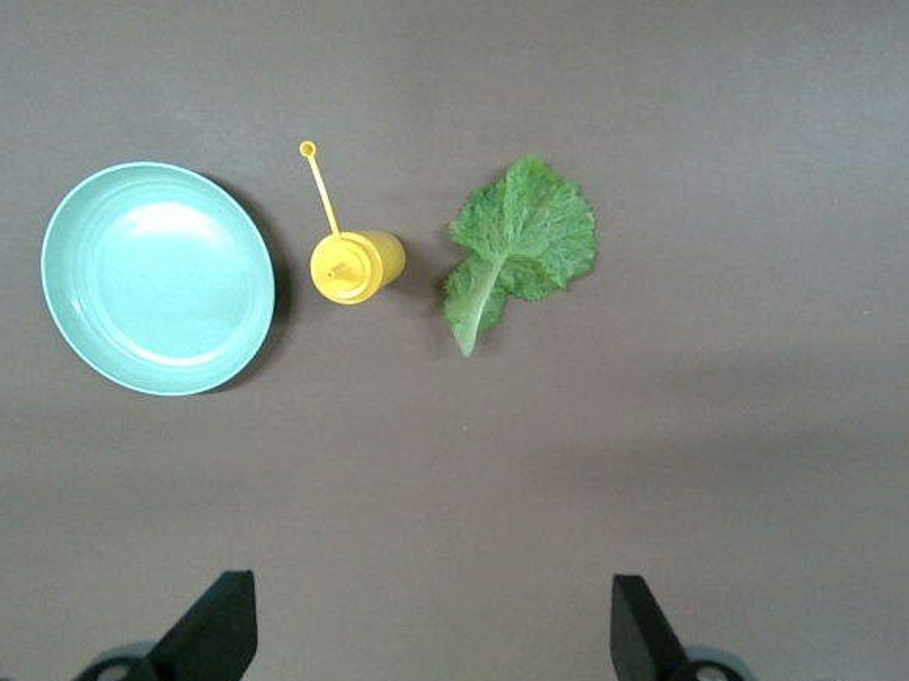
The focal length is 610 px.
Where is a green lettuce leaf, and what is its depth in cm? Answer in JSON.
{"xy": [526, 225], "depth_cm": 51.2}
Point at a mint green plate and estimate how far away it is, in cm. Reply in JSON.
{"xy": [156, 270], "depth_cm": 53.3}
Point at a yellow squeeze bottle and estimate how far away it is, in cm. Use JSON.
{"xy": [355, 264], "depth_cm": 38.9}
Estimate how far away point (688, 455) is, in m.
0.575
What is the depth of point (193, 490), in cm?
58.5
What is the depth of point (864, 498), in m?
0.584
